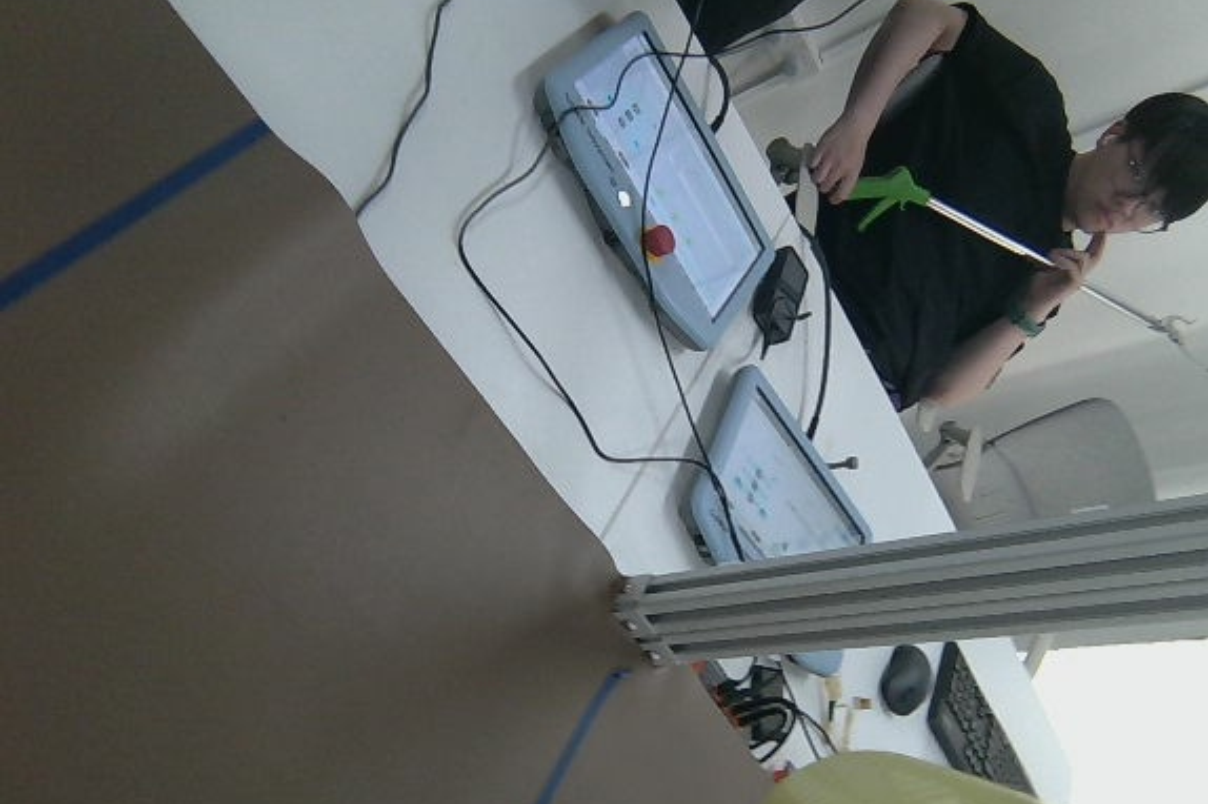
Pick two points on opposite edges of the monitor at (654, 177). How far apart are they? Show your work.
Real size ≈ 29.2 cm
Endpoints: (582, 47), (733, 319)
Apparent size = sqrt((733 - 582)^2 + (319 - 47)^2) = 311 px
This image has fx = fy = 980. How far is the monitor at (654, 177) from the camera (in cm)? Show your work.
Depth = focal length * real size / apparent size = 980 * 29.2 / 311 = 92.0 cm
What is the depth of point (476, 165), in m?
0.793
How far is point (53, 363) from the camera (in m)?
0.416
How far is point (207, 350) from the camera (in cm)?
47.2
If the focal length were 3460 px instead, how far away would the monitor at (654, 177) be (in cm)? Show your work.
Depth = focal length * real size / apparent size = 3460 * 29.2 / 311 = 324.9 cm
